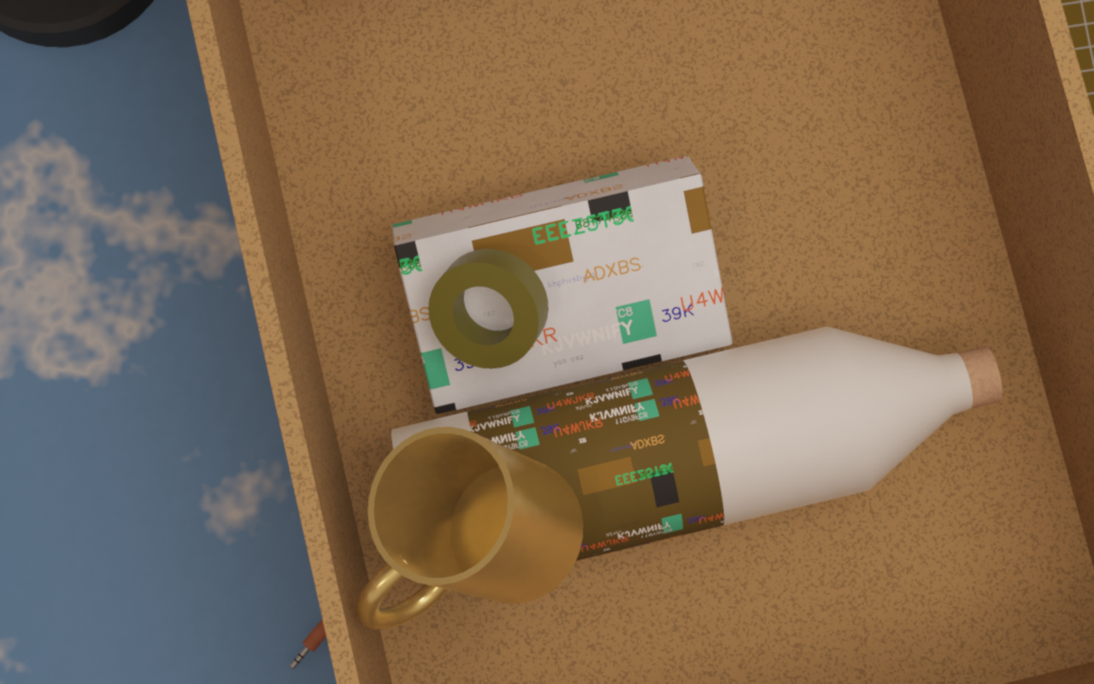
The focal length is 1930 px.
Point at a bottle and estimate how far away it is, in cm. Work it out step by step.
Position in the image: (734, 430)
Edge pixels: (684, 359), (723, 525)
Size in the image = sqrt((723 - 684)^2 + (525 - 359)^2) = 171 px
True size ≈ 8.7 cm
Depth = focal length * true size / size in the image = 1930 * 8.7 / 171 = 98.2 cm
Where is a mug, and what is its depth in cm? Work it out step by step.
Position in the image: (461, 519)
Edge pixels: (443, 426), (475, 596)
Size in the image = sqrt((475 - 443)^2 + (596 - 426)^2) = 173 px
True size ≈ 7.9 cm
Depth = focal length * true size / size in the image = 1930 * 7.9 / 173 = 88.1 cm
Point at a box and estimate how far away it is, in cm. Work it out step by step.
Position in the image: (592, 272)
Edge pixels: (412, 319), (714, 248)
Size in the image = sqrt((714 - 412)^2 + (319 - 248)^2) = 310 px
True size ≈ 16.1 cm
Depth = focal length * true size / size in the image = 1930 * 16.1 / 310 = 100.2 cm
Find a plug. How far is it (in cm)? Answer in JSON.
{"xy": [310, 643], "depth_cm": 102.8}
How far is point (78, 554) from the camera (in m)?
1.043
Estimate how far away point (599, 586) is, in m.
1.038
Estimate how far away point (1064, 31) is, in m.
0.907
